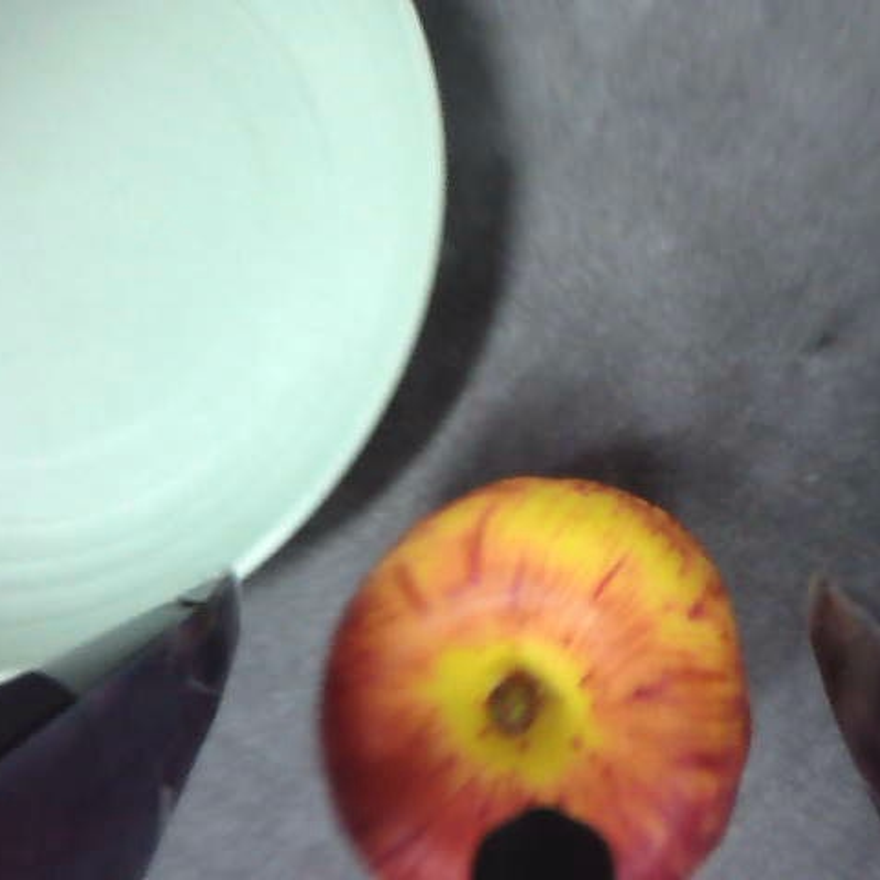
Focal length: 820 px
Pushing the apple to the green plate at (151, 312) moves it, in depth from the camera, farther
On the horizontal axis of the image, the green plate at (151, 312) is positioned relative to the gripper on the left.
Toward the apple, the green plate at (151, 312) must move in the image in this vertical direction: down.
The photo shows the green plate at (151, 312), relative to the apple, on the left.
